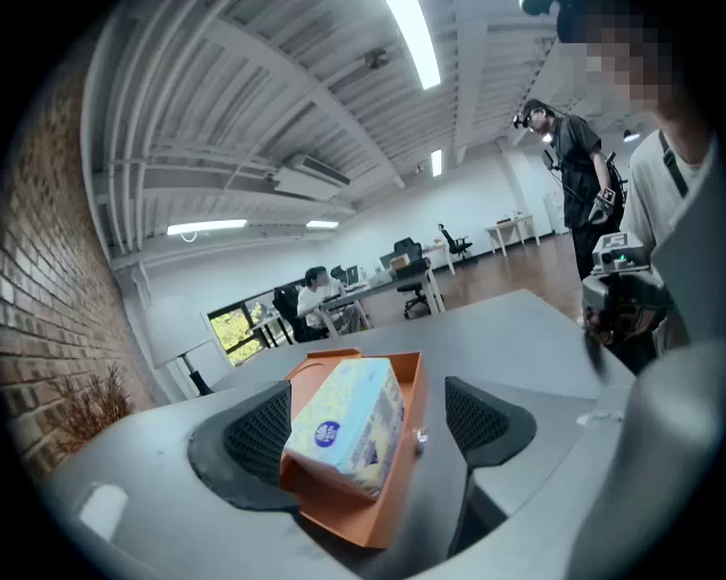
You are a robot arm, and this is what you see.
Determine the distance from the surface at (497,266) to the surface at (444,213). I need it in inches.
Approximately 74.9 inches
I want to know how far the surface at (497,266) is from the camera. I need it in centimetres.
Approximately 278.9 centimetres
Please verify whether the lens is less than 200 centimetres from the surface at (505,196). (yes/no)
No
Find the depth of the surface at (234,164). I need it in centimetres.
Approximately 148.5 centimetres
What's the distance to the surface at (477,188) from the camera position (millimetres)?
Approximately 3357 millimetres
